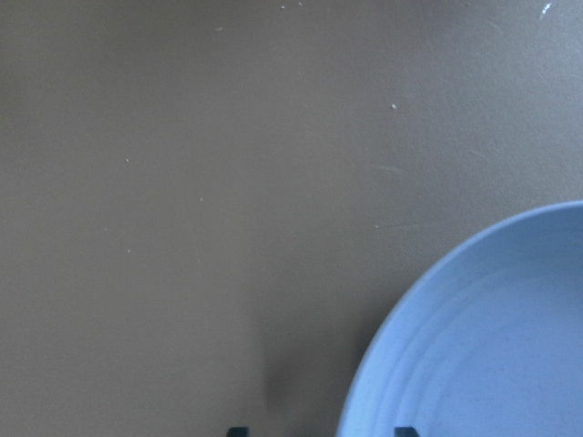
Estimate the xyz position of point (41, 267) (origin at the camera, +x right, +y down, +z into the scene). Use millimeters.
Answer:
(-107, 20, 180)

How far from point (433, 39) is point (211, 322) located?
0.17 meters

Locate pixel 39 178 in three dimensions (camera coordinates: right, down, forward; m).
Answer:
(-0.110, -0.018, 0.185)

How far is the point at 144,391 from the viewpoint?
0.582ft

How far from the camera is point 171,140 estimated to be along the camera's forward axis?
193mm

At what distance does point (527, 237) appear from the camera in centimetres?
18.0

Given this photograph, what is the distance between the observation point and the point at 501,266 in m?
0.18

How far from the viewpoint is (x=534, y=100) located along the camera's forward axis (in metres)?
0.21

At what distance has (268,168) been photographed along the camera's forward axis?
0.641 ft

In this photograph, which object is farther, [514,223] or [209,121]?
[209,121]

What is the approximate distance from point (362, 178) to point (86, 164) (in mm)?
125

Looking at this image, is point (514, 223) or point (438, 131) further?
point (438, 131)

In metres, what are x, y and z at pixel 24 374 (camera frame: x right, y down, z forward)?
(-0.110, 0.063, 0.174)

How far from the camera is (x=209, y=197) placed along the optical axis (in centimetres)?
19.1

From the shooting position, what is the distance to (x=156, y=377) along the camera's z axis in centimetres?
17.9

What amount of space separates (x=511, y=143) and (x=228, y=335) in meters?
0.16

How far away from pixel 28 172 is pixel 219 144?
8.3 centimetres

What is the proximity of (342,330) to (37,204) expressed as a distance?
144mm

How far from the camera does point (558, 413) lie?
190mm

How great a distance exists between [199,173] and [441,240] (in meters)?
0.12
